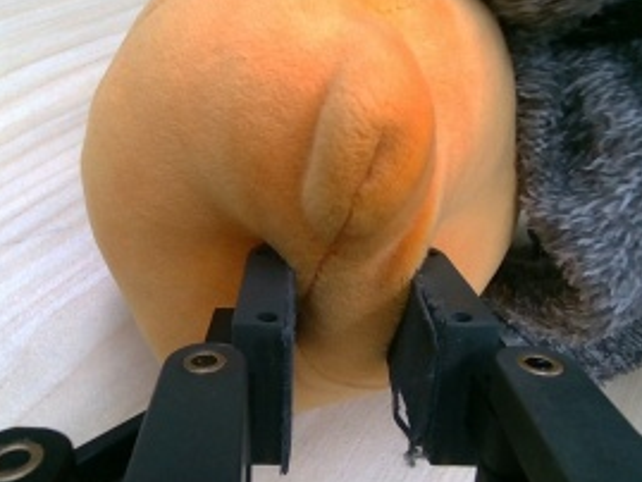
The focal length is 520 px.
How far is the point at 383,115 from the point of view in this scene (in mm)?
76

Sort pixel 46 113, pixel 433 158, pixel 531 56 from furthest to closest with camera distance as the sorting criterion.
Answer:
pixel 46 113
pixel 531 56
pixel 433 158

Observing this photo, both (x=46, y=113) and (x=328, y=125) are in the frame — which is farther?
(x=46, y=113)

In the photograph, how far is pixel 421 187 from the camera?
82 millimetres

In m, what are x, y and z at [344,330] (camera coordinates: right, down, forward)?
(0.004, 0.016, 0.093)

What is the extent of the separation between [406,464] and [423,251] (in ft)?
0.322

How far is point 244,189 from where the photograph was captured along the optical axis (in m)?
0.084

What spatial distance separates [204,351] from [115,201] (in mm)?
39

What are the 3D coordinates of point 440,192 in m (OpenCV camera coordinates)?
(0.020, -0.008, 0.088)

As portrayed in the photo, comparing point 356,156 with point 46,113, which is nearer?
point 356,156

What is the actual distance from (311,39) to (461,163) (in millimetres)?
34

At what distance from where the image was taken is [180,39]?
8.1 cm

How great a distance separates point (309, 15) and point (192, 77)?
0.020 metres

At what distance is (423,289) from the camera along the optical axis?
0.281 ft

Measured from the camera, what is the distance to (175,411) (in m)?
0.060

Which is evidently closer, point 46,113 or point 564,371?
point 564,371

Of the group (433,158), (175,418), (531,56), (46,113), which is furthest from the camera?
(46,113)

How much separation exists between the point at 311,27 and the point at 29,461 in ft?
0.225

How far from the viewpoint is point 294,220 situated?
0.085 meters

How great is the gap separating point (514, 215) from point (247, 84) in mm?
80

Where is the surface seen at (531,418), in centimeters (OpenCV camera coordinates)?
(2.5, 2.1, 6.1)

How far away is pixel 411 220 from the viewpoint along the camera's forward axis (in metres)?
0.086

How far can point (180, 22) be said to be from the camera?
0.082m
